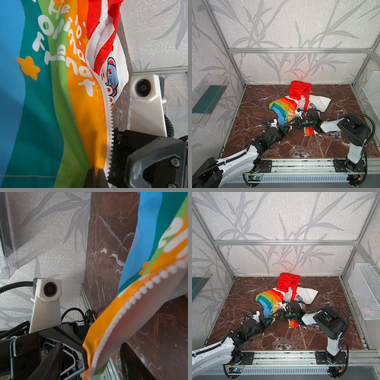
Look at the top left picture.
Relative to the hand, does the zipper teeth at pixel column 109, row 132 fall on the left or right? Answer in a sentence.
Relative to the end effector, the zipper teeth at pixel column 109, row 132 falls on the right.

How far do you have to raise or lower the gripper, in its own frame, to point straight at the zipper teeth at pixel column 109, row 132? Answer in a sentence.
In the tool frame, the up-or-down offset from the tool line to the zipper teeth at pixel column 109, row 132 is 0.010 metres up.

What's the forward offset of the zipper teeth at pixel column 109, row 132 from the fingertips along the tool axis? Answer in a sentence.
Along the gripper's pointing direction, the zipper teeth at pixel column 109, row 132 lies ahead of the fingertips by 0.036 metres.

